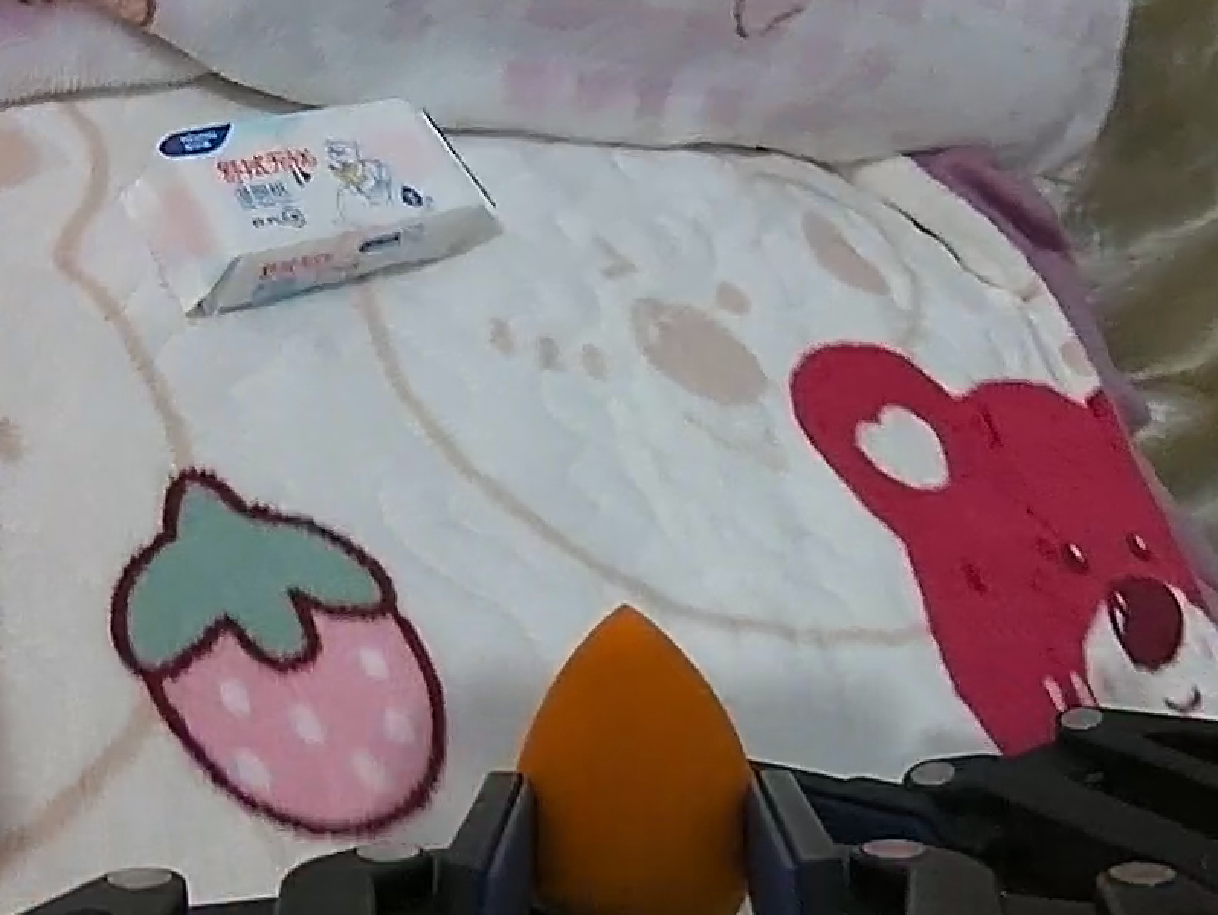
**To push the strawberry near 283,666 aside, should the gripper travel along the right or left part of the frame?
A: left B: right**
A

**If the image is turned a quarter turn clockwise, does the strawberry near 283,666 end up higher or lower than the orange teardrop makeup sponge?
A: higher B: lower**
A

